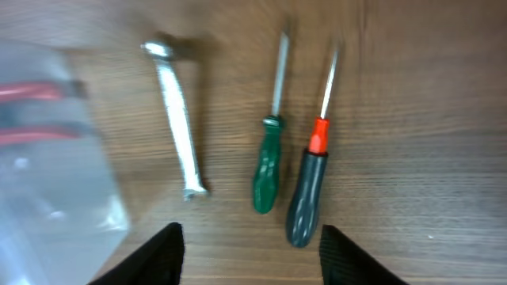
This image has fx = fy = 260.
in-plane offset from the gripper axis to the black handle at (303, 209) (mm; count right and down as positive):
37, 48
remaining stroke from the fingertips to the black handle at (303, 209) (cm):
7.4
